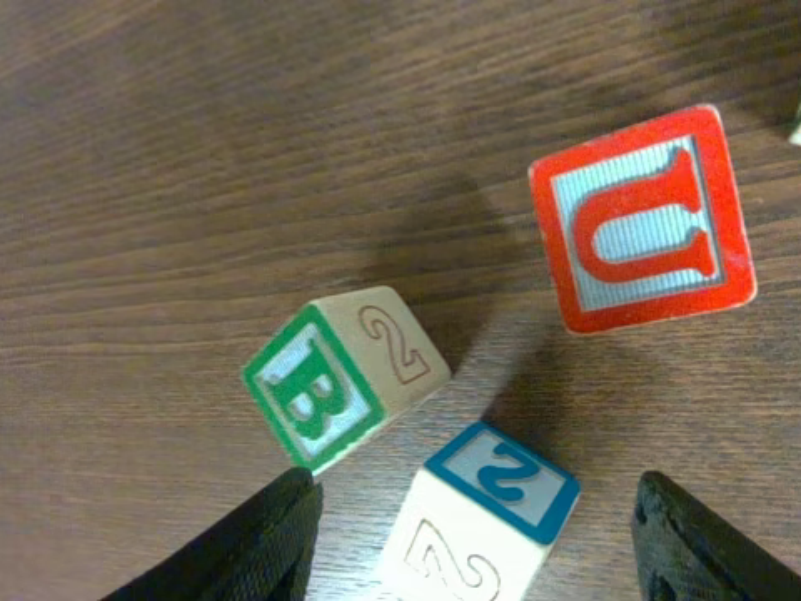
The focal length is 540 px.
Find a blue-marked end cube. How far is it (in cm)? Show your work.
Position in the image: (489, 468)
Edges: (451, 440), (566, 517)
Size in the image = sqrt((566 - 451)^2 + (517 - 440)^2) = 138 px
Actual size: about 2.9 cm
Depth = focal length * actual size / size in the image = 540 * 2.9 / 138 = 11.3 cm
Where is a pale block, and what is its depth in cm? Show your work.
Position in the image: (489, 501)
Edges: (409, 493), (543, 564)
Size in the image = sqrt((543 - 409)^2 + (564 - 493)^2) = 152 px
Actual size: about 2.9 cm
Depth = focal length * actual size / size in the image = 540 * 2.9 / 152 = 10.3 cm
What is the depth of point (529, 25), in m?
0.119
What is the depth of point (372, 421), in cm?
11.2
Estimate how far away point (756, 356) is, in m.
0.109
